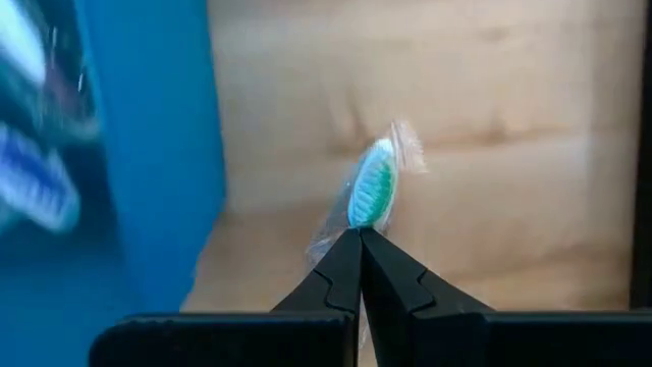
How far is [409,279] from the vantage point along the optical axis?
69 mm

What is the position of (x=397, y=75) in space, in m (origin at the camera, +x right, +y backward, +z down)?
(0.020, -0.102, -0.033)

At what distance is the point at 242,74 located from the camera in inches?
4.00

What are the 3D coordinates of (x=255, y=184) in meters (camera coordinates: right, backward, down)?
(-0.025, -0.107, 0.000)

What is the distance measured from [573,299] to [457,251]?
0.152ft

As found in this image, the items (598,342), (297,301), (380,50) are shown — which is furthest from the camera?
(380,50)

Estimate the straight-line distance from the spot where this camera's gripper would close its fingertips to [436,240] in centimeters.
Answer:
2.5

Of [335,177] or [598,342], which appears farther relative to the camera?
[335,177]

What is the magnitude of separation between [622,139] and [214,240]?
0.138 metres

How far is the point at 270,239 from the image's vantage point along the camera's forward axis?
0.111 meters

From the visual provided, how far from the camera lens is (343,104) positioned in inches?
4.07

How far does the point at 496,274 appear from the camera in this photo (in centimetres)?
11.4

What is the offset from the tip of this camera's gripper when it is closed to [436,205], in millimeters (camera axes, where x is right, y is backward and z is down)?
(24, 0, -11)

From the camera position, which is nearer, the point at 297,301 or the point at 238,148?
the point at 297,301

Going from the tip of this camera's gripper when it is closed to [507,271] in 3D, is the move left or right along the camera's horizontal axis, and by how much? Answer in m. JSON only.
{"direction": "right", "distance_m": 0.050}

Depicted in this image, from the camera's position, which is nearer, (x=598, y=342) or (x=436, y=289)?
(x=598, y=342)

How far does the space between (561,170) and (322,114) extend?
3.16 inches

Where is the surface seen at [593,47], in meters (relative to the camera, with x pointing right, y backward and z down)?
(0.080, -0.100, -0.042)

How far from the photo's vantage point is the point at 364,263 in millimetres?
85

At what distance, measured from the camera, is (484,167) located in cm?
10.7

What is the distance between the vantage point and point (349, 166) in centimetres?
10.7

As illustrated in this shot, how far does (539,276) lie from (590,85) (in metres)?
0.065

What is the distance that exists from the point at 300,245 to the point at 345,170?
29 mm

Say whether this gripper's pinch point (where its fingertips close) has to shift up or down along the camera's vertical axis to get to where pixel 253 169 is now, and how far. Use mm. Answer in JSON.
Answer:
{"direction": "up", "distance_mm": 23}

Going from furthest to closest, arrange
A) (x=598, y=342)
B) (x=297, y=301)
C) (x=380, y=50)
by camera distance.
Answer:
(x=380, y=50)
(x=297, y=301)
(x=598, y=342)

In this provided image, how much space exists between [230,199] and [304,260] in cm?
3.2

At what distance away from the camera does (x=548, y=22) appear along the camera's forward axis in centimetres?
9.9
